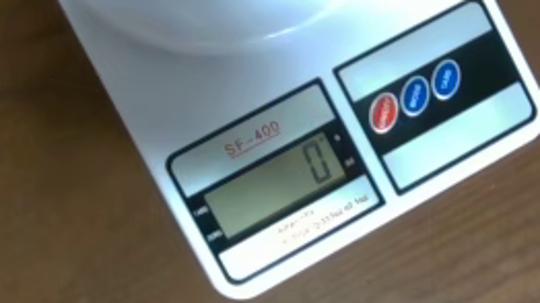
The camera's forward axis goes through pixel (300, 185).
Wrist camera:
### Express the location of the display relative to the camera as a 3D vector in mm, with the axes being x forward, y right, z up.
(257, 1, 5)

